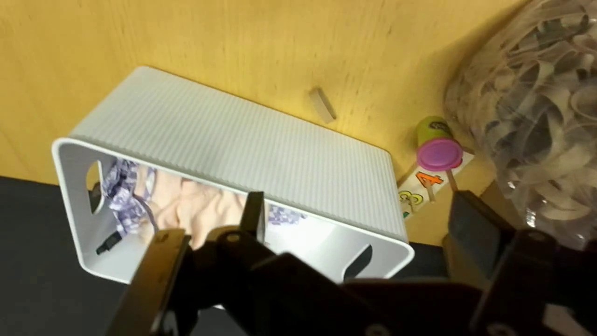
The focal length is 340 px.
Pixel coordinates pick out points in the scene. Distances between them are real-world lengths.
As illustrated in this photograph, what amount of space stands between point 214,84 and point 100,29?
5.68 inches

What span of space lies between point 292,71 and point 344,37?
7.4cm

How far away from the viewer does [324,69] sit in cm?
40.4

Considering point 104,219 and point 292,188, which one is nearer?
point 292,188

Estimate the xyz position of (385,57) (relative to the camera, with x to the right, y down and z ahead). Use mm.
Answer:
(98, -125, 384)

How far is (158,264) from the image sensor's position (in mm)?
96

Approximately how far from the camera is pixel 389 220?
1.251 ft

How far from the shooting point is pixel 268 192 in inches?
13.70

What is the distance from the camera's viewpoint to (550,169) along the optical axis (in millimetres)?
256

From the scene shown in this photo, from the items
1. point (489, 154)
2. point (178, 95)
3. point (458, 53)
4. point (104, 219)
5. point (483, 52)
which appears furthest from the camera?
point (104, 219)

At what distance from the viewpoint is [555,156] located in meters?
0.254

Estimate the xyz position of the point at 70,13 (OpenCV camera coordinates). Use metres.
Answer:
(-0.265, -0.180, 0.399)

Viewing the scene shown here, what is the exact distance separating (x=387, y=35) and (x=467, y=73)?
3.58 inches

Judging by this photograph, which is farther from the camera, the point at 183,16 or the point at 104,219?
the point at 104,219

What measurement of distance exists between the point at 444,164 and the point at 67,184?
16.78 inches

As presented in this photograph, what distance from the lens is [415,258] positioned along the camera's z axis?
2.061ft

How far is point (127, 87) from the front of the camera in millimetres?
386

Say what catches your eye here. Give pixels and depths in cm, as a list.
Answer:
- numbered card (415, 186): 51.1 cm
- pink-lidded tub (436, 144): 40.0 cm
